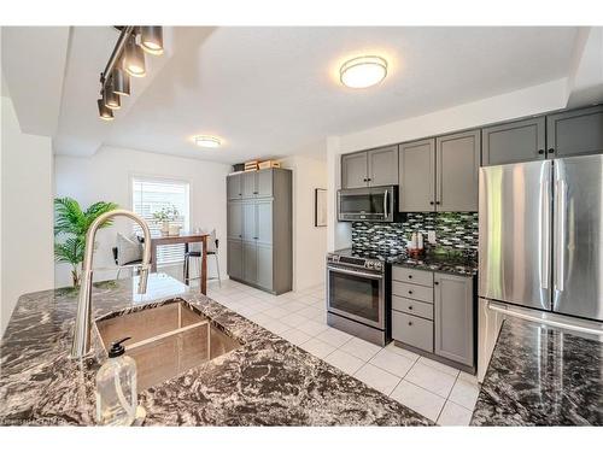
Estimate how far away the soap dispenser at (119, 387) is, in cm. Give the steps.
Edge pixels: (116, 341), (119, 425)
True size ≈ 20.1 cm
Size in the image = √((119 − 116)² + (425 − 341)²) = 84 px
Focal length ≈ 260 px
Distance = focal length × true size / size in the image = 260 × 20.1 / 84 = 62.2 cm
